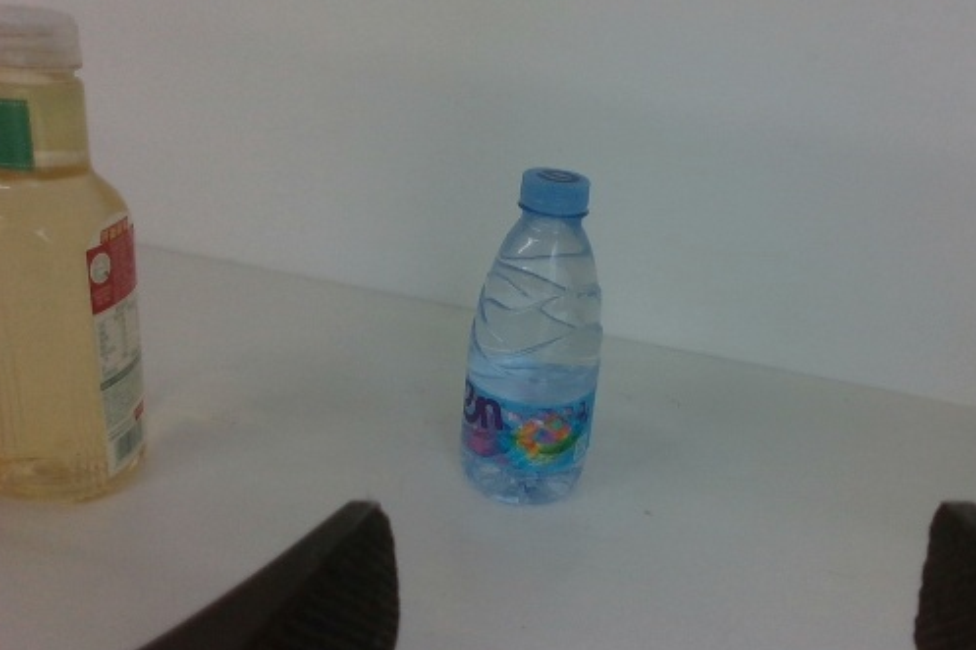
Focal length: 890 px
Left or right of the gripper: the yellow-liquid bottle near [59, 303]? left
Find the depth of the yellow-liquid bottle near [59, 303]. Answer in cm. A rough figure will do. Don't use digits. thirty-seven centimetres
